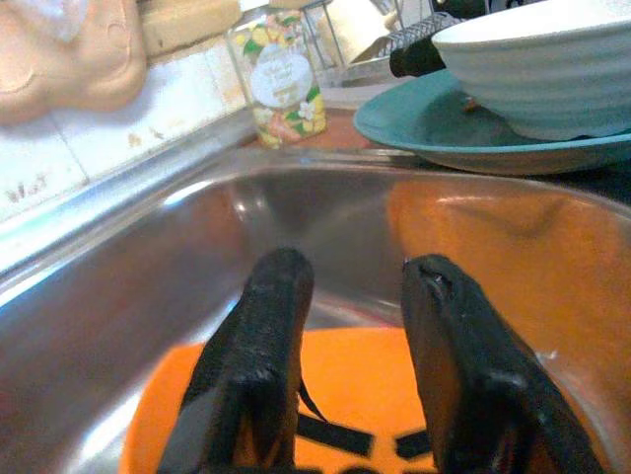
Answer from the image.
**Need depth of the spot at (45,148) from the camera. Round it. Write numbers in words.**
fourteen inches

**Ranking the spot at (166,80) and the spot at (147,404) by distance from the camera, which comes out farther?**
the spot at (166,80)

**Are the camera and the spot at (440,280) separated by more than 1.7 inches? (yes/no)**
yes

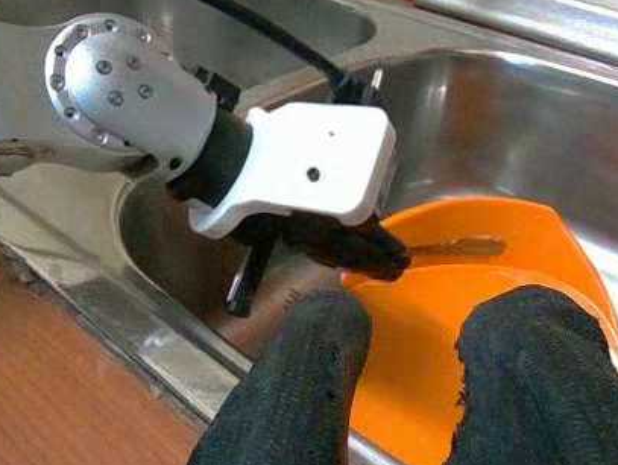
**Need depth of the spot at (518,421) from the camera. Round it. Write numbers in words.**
three inches

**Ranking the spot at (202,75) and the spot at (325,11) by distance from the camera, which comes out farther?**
the spot at (325,11)

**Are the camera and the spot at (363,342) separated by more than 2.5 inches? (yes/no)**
yes

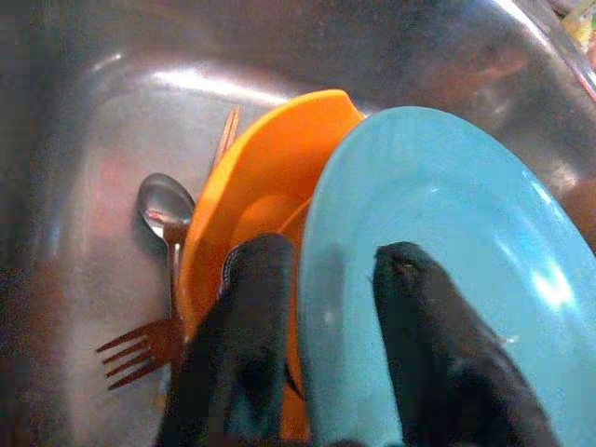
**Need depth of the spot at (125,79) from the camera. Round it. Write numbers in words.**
nine inches

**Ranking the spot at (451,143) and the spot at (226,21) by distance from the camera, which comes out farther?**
the spot at (226,21)

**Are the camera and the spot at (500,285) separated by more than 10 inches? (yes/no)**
no

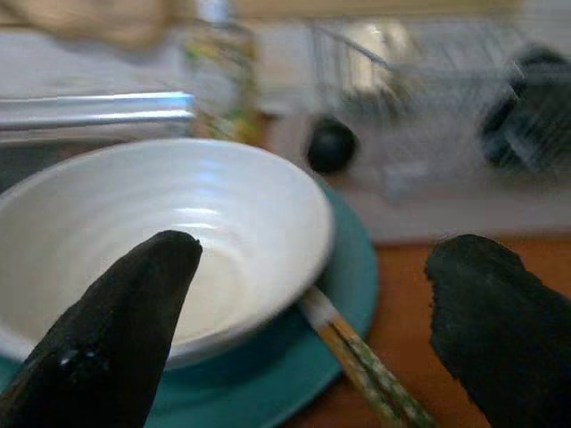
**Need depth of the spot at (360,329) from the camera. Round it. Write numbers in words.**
seven inches

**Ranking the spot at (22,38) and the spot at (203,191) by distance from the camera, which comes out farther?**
the spot at (22,38)

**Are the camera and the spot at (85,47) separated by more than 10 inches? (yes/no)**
yes

